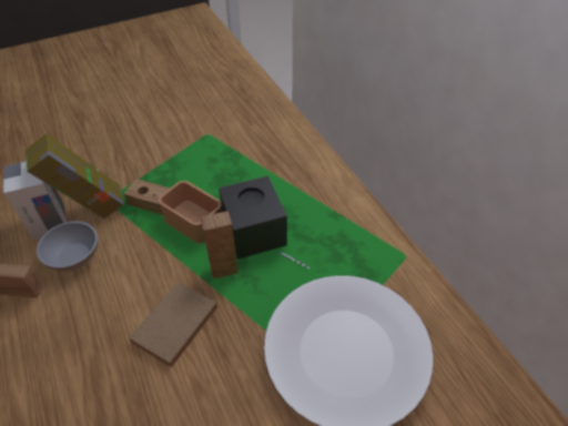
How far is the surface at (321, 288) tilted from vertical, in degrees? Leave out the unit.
66

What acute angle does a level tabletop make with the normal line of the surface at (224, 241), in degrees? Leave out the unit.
0

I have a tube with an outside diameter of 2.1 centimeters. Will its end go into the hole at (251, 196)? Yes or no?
yes

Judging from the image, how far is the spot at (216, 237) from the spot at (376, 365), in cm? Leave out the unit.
27.8

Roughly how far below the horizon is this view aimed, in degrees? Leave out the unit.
48

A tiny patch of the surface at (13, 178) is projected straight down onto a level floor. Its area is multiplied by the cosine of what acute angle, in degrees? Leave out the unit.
0

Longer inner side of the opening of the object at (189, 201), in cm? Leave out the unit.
8.8

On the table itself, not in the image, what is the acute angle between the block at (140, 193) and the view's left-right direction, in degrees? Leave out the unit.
21

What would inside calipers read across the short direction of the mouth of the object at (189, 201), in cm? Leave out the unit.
5.6

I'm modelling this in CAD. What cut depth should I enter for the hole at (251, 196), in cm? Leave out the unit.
0.9

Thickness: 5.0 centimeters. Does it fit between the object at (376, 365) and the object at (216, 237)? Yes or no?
yes

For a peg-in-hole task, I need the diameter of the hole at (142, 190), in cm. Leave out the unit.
2.0

